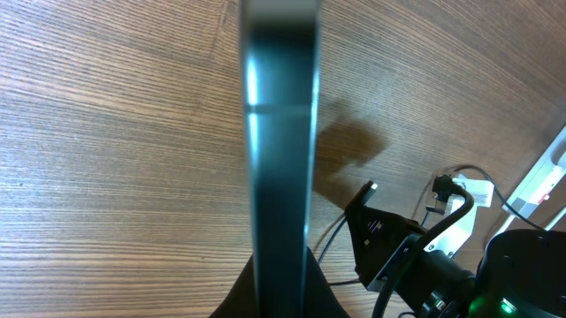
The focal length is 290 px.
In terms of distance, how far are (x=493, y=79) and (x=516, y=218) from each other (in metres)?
0.33

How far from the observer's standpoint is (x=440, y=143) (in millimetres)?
354

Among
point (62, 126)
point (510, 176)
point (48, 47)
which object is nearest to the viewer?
point (48, 47)

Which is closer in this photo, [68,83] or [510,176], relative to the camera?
[68,83]

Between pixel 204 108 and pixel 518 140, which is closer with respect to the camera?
pixel 204 108

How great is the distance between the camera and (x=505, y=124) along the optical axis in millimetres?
384

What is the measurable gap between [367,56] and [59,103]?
0.811 ft

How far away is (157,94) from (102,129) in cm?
4.8

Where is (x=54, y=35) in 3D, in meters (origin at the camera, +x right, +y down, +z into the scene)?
(-0.143, -0.078, 0.178)

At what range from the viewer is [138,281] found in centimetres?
28.8

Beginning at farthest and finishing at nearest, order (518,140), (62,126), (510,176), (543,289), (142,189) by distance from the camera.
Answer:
(510,176), (518,140), (142,189), (62,126), (543,289)

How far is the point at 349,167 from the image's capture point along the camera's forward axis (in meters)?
0.32

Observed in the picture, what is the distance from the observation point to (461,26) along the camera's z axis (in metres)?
0.28

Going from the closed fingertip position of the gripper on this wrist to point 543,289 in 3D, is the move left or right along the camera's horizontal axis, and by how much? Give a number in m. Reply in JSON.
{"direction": "right", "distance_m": 0.137}

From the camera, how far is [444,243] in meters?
0.26

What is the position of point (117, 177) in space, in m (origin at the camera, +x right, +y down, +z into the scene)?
(-0.135, 0.014, 0.232)

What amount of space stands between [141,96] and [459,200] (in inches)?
10.76

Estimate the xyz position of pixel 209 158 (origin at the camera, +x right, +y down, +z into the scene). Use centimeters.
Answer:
(-6.6, -0.1, 25.3)

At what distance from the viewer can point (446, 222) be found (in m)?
0.24

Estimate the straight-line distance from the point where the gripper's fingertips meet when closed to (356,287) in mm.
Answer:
403

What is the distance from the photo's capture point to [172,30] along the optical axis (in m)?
0.20

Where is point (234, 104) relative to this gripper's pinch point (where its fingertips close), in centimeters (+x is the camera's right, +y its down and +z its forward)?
(-4.0, -8.0, 14.4)

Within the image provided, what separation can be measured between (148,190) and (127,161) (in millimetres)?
32

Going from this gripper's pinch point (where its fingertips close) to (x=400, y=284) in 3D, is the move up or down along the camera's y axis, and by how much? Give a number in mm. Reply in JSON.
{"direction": "down", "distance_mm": 76}

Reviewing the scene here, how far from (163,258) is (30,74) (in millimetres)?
190

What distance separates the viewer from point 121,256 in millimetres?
268

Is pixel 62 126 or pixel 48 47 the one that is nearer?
pixel 48 47
